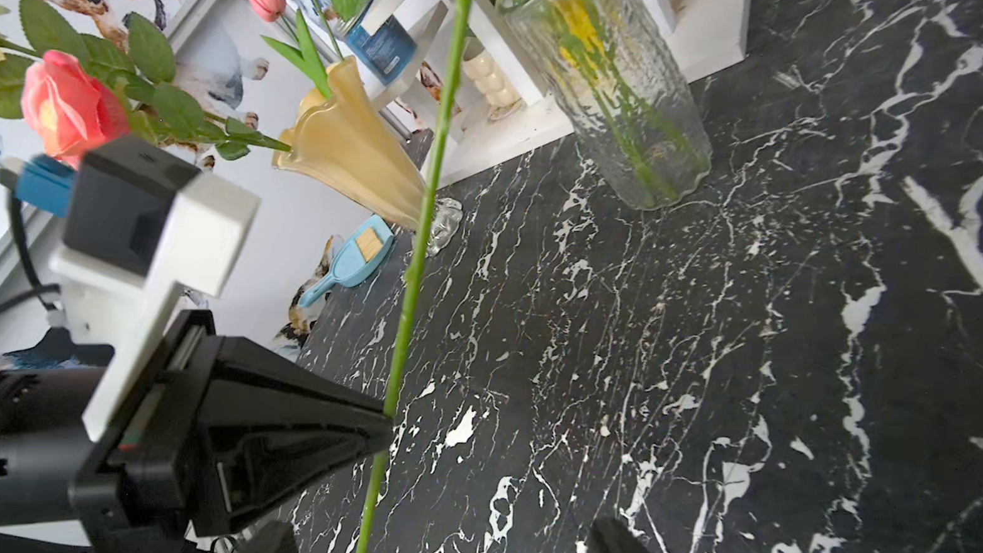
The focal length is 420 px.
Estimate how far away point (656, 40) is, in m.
0.286
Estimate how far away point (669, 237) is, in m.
0.339
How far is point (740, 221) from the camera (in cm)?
30.4
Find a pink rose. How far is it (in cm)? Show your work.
Pixel: (72, 108)
Opposite edges: (33, 129), (101, 82)
Size in the image = sqrt((101 - 33)^2 + (129 - 82)^2) = 83 px
Physical size ≈ 5.8 cm
Distance from the camera = focal length * physical size / size in the image = 420 * 5.8 / 83 = 29.3 cm
